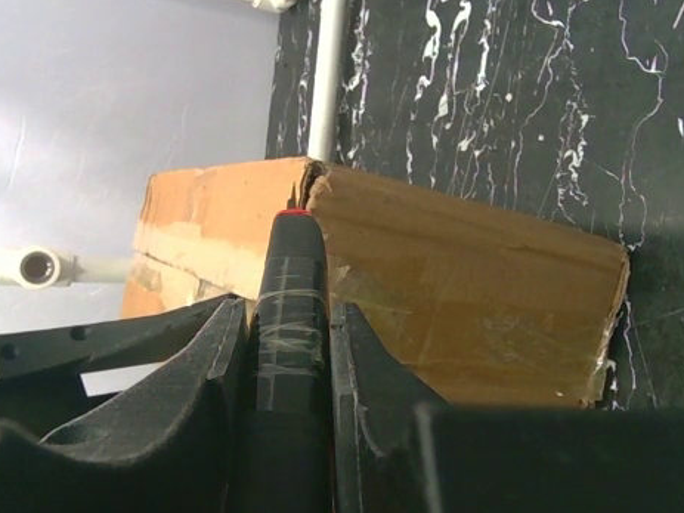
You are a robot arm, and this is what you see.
Work out whether the spot at pixel (x=234, y=358) or the spot at pixel (x=274, y=104) is the more distant one. Reply in plain English. Comparing the spot at pixel (x=274, y=104) and the spot at pixel (x=234, y=358), the more distant object is the spot at pixel (x=274, y=104).
Please compare the spot at pixel (x=154, y=297) and the spot at pixel (x=604, y=377) and say which is nearer to the camera. Reply in plain English. Of the spot at pixel (x=154, y=297) and the spot at pixel (x=604, y=377), the shallower in depth is the spot at pixel (x=604, y=377).
Checking: how far is the spot at pixel (x=37, y=99) from my camera right now? Round it. Reply in plain English. The spot at pixel (x=37, y=99) sits 81cm from the camera.
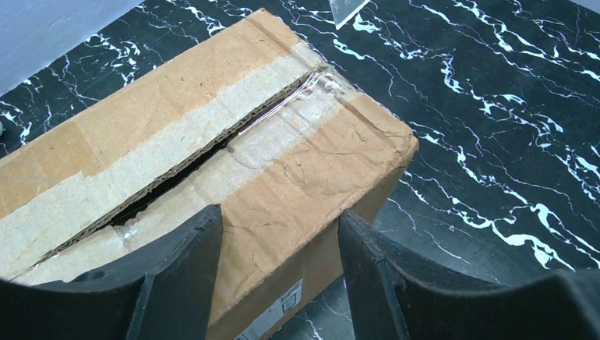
Work out whether the spot at pixel (x=581, y=92) or the spot at pixel (x=100, y=131) is the more distant one. Reply in plain English. Comparing the spot at pixel (x=100, y=131) and the spot at pixel (x=581, y=92), the more distant object is the spot at pixel (x=581, y=92).
Please compare the spot at pixel (x=272, y=239) and the spot at pixel (x=499, y=77) and say which is nearer to the camera. Reply in plain English. Of the spot at pixel (x=272, y=239) and the spot at pixel (x=499, y=77), the shallower in depth is the spot at pixel (x=272, y=239).
Checking: how far is the spot at pixel (x=394, y=280) from my camera right now? Round it. Reply in plain English. The spot at pixel (x=394, y=280) sits 8cm from the camera.
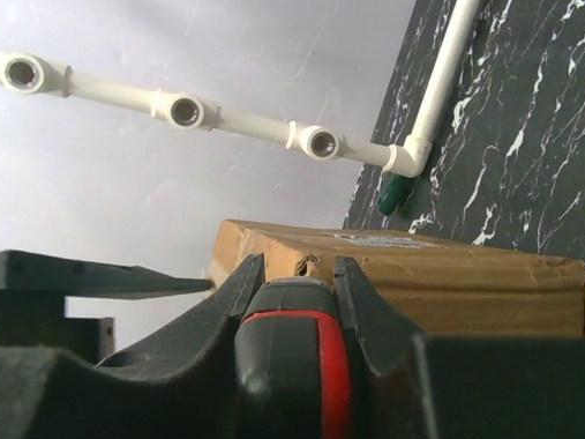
Work out whether the spot at pixel (x=203, y=416) or the spot at pixel (x=207, y=242) is the more distant one. Reply in plain English. Comparing the spot at pixel (x=207, y=242) and the spot at pixel (x=203, y=416), the more distant object is the spot at pixel (x=207, y=242).
Please compare the spot at pixel (x=255, y=377) and the spot at pixel (x=441, y=344) and say which is nearer to the camera. Reply in plain English. Of the spot at pixel (x=255, y=377) and the spot at pixel (x=441, y=344), the shallower in depth is the spot at pixel (x=441, y=344).
Checking: how far is the spot at pixel (x=562, y=105) from my camera right now? Round it. Reply in plain English. The spot at pixel (x=562, y=105) sits 40cm from the camera.
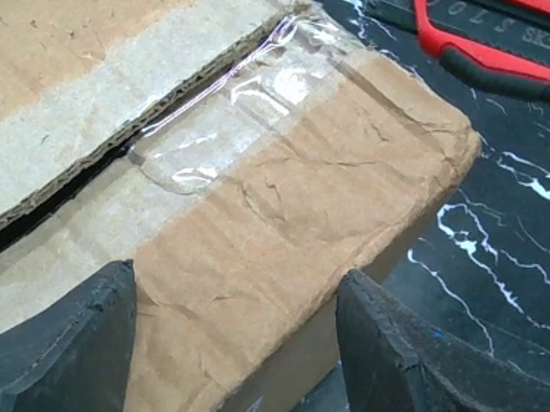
Work out whether the spot at pixel (x=250, y=21) or the spot at pixel (x=354, y=242) is the more distant one. Reply in plain English. Comparing the spot at pixel (x=354, y=242) and the spot at pixel (x=250, y=21), the more distant object is the spot at pixel (x=250, y=21).
Please compare the spot at pixel (x=235, y=352) and the spot at pixel (x=8, y=24) and say which is nearer to the camera. Reply in plain English. Of the spot at pixel (x=235, y=352) and the spot at pixel (x=8, y=24), the shallower in depth is the spot at pixel (x=235, y=352).
Checking: how far is the spot at pixel (x=259, y=245) from my camera right now? Round it. Reply in plain English. The spot at pixel (x=259, y=245) sits 15cm from the camera.
